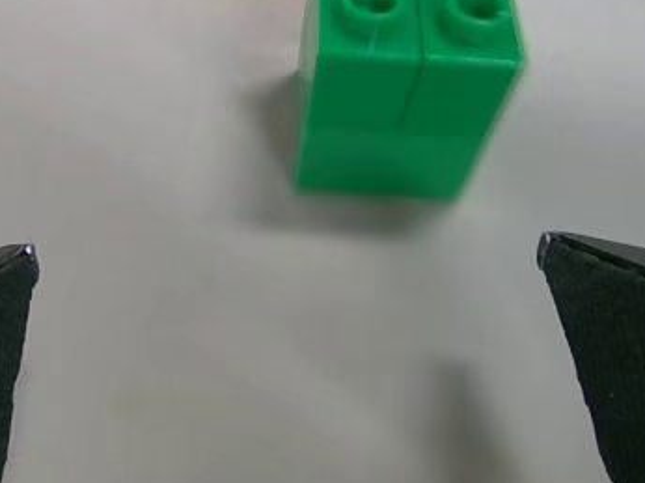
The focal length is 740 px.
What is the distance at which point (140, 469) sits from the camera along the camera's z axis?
0.101 m

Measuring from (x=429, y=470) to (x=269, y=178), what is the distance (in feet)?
0.185

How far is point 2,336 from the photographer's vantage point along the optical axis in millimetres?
84

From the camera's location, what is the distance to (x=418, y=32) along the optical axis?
11.0cm

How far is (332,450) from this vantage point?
4.25 inches

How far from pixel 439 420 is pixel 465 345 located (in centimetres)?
1.4

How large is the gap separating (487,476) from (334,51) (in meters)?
0.065

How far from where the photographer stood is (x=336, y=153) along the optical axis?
12.4 centimetres

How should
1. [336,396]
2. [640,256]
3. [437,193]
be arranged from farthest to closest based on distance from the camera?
[437,193] > [336,396] > [640,256]

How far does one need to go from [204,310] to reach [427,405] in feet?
0.122

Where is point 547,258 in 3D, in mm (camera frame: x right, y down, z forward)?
(31, 2, 107)

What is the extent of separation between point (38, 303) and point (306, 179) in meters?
0.050

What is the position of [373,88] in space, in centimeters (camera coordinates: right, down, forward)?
(0.7, -2.3, 11.2)

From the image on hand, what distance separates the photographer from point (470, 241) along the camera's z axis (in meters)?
0.131

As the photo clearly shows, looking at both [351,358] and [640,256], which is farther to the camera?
[351,358]

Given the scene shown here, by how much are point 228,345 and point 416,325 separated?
3.0cm

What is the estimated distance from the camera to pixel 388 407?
11.2 centimetres

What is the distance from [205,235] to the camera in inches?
4.90

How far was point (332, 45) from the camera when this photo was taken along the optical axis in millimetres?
107

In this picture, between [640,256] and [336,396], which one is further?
[336,396]

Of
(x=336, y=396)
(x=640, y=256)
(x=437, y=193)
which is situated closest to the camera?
(x=640, y=256)

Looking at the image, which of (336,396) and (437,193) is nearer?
(336,396)

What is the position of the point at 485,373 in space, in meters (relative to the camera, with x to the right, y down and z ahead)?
(0.025, 0.020, 0.117)
